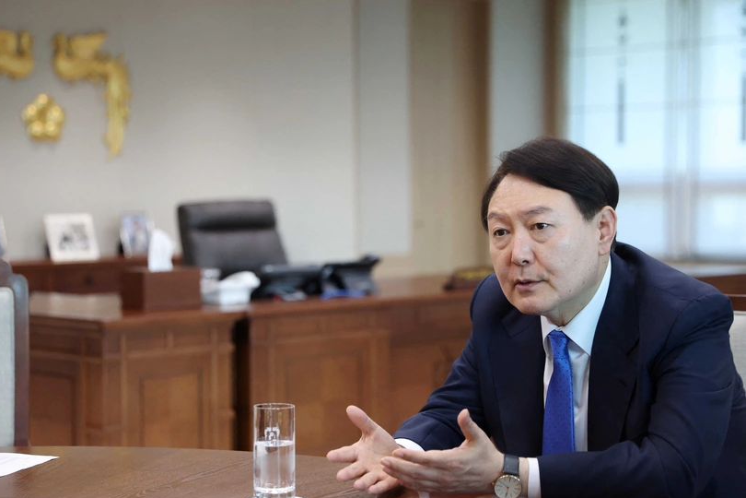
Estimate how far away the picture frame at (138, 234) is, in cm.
708.2
